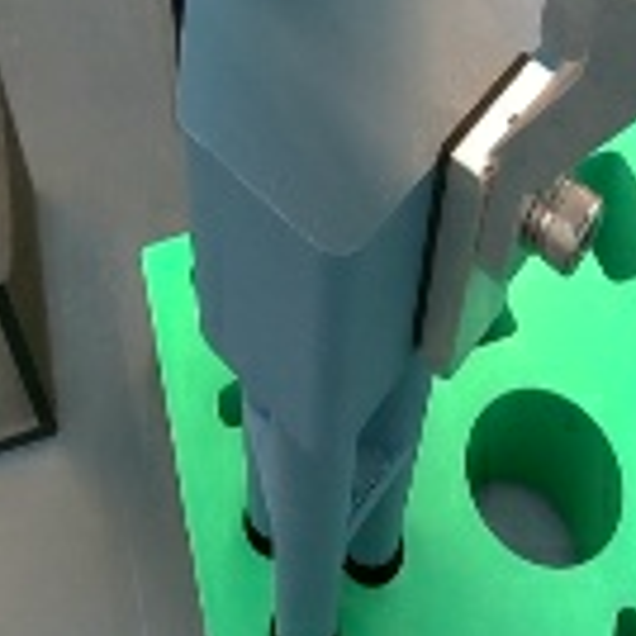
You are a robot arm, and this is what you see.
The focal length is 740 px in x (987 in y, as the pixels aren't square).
depth separation the spot at pixel <609, 78> to the spot at pixel <415, 268>:
2.3cm
the spot at pixel <287, 609> depth estimate:
19.1cm
depth to the spot at pixel <538, 277>:
29.9cm
the spot at pixel <173, 396> depth estimate:
27.0cm
distance camera to the spot at pixel <125, 500>:
30.5cm
the spot at pixel <116, 11> camera range:
46.6cm
